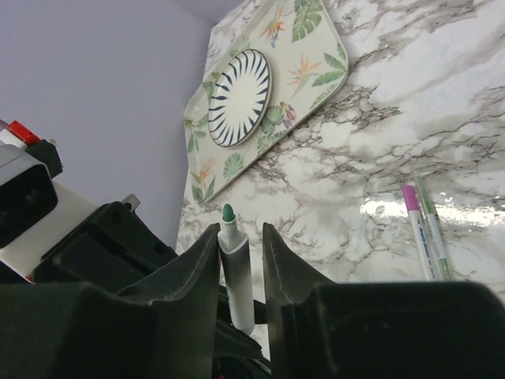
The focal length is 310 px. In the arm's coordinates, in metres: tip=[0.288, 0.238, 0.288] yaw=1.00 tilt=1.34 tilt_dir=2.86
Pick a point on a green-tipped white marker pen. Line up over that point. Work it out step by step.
Green-tipped white marker pen: at (233, 241)
Spot straight below the gripper: (454, 262)
Gap right in the image ≈ 0.011 m, after correcting for the viewing angle (in raw pixels, the point is left of the landing spot)
Gap up in the image ≈ -0.007 m, after correcting for the viewing angle (in raw pixels, the point is above the landing spot)
Image right, in the arm's axes = (cos(yaw), sin(yaw)) = (cos(1.00), sin(1.00)) = (0.540, 0.841)
Image up, in the arm's axes = (-sin(yaw), cos(yaw)) = (-0.841, 0.540)
Move = gap right × image right + gap up × image up = 0.011 × (0.540, 0.841) + (-0.007) × (-0.841, 0.540) = (0.012, 0.005) m
Goal = tip + move = (0.288, 0.238) + (0.012, 0.005) = (0.300, 0.243) m
Length of the move = √(0.012² + 0.005²) = 0.013 m
Already lined up (within 0.02 m)? 0.013 < 0.02, so yes
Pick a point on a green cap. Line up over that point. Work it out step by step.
Green cap: at (229, 216)
Spot straight below the gripper: (454, 262)
Gap right in the image ≈ 0.014 m, after correcting for the viewing angle (in raw pixels, the point is left of the landing spot)
Gap up in the image ≈ 0.002 m
Image right, in the arm's axes = (cos(yaw), sin(yaw)) = (cos(1.00), sin(1.00)) = (0.540, 0.841)
Image up, in the arm's axes = (-sin(yaw), cos(yaw)) = (-0.841, 0.540)
Move = gap right × image right + gap up × image up = 0.014 × (0.540, 0.841) + 0.002 × (-0.841, 0.540) = (0.006, 0.013) m
Goal = tip + move = (0.288, 0.238) + (0.006, 0.013) = (0.294, 0.251) m
Length of the move = √(0.006² + 0.013²) = 0.014 m
Already lined up (within 0.02 m)? 0.014 < 0.02, so yes
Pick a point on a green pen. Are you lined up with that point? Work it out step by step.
Green pen: at (430, 216)
Spot straight below the gripper: (454, 262)
Gap right in the image ≈ -0.012 m
Gap up in the image ≈ 0.050 m
Image right, in the arm's axes = (cos(yaw), sin(yaw)) = (cos(1.00), sin(1.00)) = (0.540, 0.841)
Image up, in the arm's axes = (-sin(yaw), cos(yaw)) = (-0.841, 0.540)
Move = gap right × image right + gap up × image up = -0.012 × (0.540, 0.841) + 0.050 × (-0.841, 0.540) = (-0.049, 0.017) m
Goal = tip + move = (0.288, 0.238) + (-0.049, 0.017) = (0.239, 0.255) m
Length of the move = √((-0.049)² + 0.017²) = 0.052 m
Lined up (within 0.02 m)? 0.052 ≥ 0.02, so no
